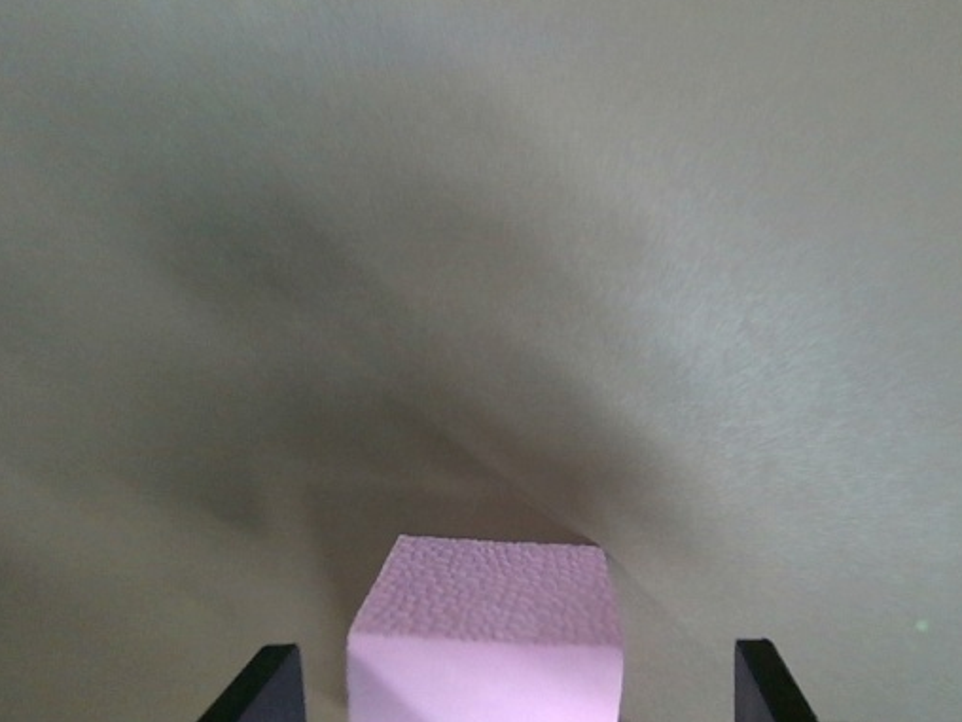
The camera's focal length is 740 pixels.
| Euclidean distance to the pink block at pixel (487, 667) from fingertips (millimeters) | 8 |
